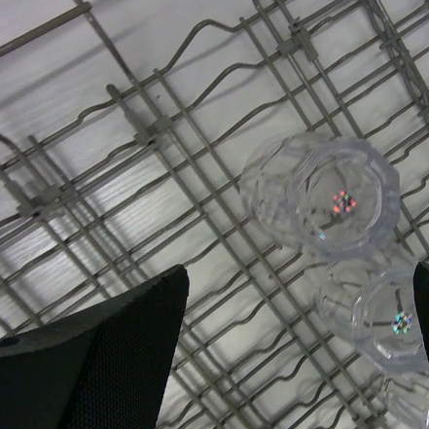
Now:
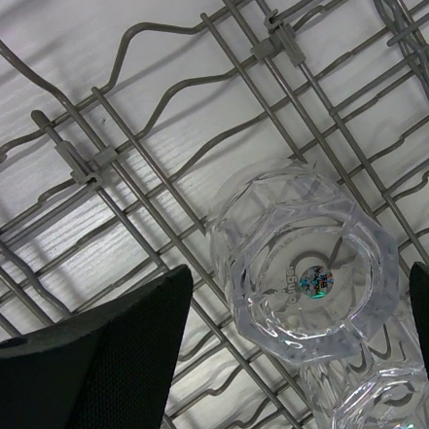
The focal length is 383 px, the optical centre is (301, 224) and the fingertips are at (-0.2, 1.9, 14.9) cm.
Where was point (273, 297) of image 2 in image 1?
[315, 214]
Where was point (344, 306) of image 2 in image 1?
[362, 223]
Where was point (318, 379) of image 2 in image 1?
[340, 284]
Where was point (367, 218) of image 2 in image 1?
[379, 158]
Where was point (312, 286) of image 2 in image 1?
[341, 208]
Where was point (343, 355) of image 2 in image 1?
[363, 258]
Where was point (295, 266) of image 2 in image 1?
[330, 192]
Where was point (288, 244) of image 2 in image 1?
[326, 176]
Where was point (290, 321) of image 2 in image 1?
[326, 232]
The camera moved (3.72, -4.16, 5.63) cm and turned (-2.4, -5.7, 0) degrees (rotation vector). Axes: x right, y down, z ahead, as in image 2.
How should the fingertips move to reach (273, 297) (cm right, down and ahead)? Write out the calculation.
Match in image 1: (315, 214)
Lens distortion: small
With the camera's turn undone = (315, 214) rotated by (2.4, 5.7, 0) degrees = (353, 198)
Disparity in y = 198 - 297 = -99 px
Pixels from centre = 198 - 224 = -26 px
Depth = (focal length · move down - pixels from centre · move ahead) / disparity = (383 · (-4.16) - (-26) · 5.63) / (-99) = (-1593.28 - (-146.38)) / (-99) = -1446.9 / (-99) = 14.6 cm
Right of the camera = (x - centre x) · depth / focal length = (273 - 301) · 14.6 / 383 = -1.1 cm
Down from the camera = (y - centre y) · depth / focal length = (297 - 224) · 14.6 / 383 = 2.8 cm
From the fingertips = (right, down, depth) - fingertips = (-1.1, 2.8, 14.6) - (-0.2, 1.9, 14.9) = (-0.9, 0.9, -0.3) cm
Would closing now pinch that exact spot? yes
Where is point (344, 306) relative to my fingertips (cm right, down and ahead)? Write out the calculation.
Match in image 1: (362, 223)
Lens distortion: small
With the camera's turn undone = (362, 223) rotated by (2.4, 5.7, 0) degrees = (402, 207)
Disparity in y = 207 - 306 = -99 px
Pixels from centre = 207 - 224 = -17 px
Depth = (focal length · move down - pixels from centre · move ahead) / disparity = (383 · (-4.16) - (-17) · 5.63) / (-99) = (-1593.28 - (-95.71)) / (-99) = -1497.57 / (-99) = 15.1 cm
Right of the camera = (x - centre x) · depth / focal length = (344 - 301) · 15.1 / 383 = 1.7 cm
Down from the camera = (y - centre y) · depth / focal length = (306 - 224) · 15.1 / 383 = 3.2 cm
From the fingertips = (right, down, depth) - fingertips = (1.7, 3.2, 15.1) - (-0.2, 1.9, 14.9) = (1.9, 1.3, 0.2) cm
Would closing now pinch that exact spot? maybe
